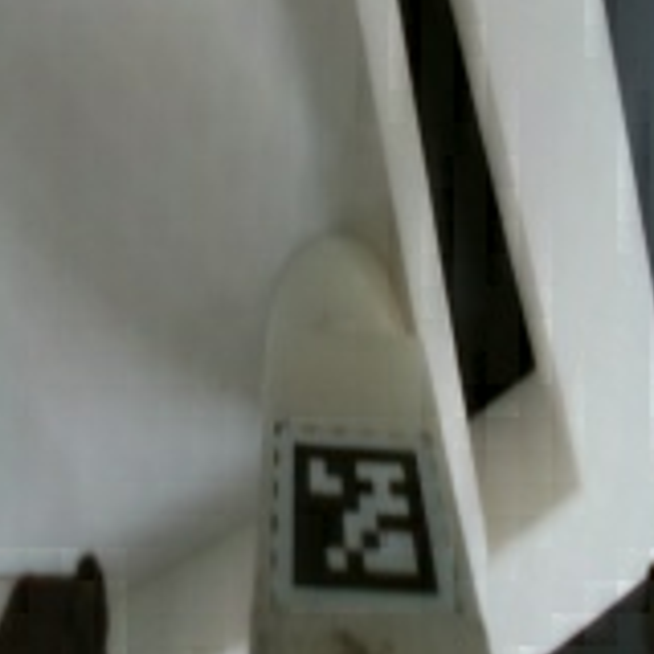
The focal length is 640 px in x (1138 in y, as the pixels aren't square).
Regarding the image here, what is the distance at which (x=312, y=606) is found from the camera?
8.6 cm

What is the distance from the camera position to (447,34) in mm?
139

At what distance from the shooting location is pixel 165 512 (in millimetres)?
166

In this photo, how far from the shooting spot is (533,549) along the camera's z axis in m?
0.139

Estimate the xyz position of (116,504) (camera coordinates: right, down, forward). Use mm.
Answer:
(-53, 25, 165)

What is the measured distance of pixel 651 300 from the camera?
0.126m

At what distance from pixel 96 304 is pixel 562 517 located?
10.8cm

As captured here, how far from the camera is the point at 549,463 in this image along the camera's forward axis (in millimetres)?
141

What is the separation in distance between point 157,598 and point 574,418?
0.104 meters

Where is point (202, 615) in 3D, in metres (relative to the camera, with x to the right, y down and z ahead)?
(-0.030, 0.039, 0.157)

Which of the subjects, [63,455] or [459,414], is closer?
[459,414]

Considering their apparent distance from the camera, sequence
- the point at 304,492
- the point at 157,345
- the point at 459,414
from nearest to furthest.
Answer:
the point at 304,492, the point at 459,414, the point at 157,345

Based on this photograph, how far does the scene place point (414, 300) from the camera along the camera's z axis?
0.407 ft

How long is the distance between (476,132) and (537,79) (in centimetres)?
3.1

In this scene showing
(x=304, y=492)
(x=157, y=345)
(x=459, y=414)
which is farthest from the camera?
(x=157, y=345)

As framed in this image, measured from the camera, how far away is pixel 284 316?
0.145m

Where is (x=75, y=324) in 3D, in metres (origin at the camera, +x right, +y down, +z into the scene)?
(-0.059, 0.000, 0.153)

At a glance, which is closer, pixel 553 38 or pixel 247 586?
pixel 553 38

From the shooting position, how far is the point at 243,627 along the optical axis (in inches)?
5.90

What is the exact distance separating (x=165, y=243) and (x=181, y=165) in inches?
0.45

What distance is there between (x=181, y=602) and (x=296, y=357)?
0.207 ft

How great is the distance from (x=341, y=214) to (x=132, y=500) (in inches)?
2.67

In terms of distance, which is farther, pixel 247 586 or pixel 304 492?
pixel 247 586
